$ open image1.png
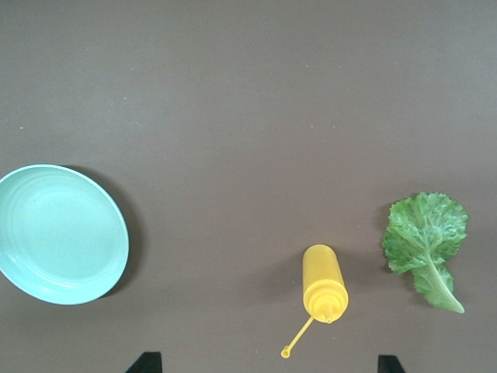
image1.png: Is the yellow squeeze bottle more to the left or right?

Right.

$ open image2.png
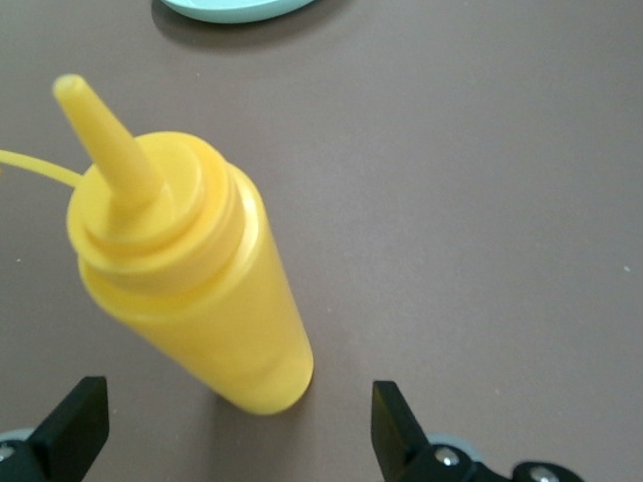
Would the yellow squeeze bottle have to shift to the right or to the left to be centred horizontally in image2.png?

Right.

